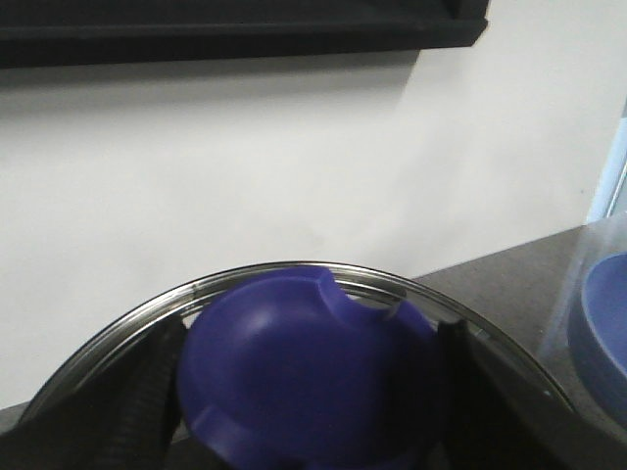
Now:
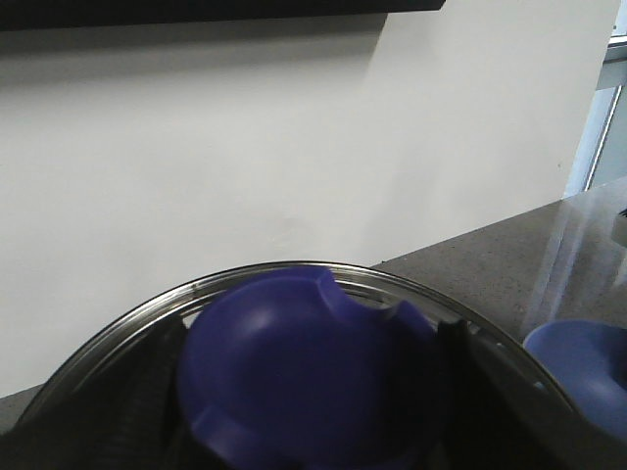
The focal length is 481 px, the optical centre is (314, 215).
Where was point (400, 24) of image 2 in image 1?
[432, 60]
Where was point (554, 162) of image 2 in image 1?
[577, 188]
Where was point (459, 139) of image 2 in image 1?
[484, 165]
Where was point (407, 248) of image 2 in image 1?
[430, 267]
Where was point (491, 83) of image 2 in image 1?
[516, 113]
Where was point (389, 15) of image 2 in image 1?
[421, 51]
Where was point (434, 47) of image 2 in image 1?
[462, 79]
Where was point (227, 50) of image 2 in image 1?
[274, 82]
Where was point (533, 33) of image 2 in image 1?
[558, 67]
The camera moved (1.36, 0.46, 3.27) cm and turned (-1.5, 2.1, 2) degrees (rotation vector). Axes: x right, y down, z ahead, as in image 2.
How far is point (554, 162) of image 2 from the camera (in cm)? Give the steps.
Match in image 1: (577, 188)
Lens distortion: small
Without the rotation = (577, 188) rotated by (1.5, -2.1, -2) degrees = (554, 167)
Disparity in y = 167 - 162 = 5 px, too small to triangulate
Estimated depth ≈ 71.7 cm
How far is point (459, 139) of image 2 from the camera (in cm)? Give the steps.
Match in image 1: (484, 165)
Lens distortion: small
Without the rotation = (484, 165) rotated by (1.5, -2.1, -2) degrees = (463, 147)
Disparity in y = 147 - 139 = 8 px, too small to triangulate
Estimated depth ≈ 57.9 cm
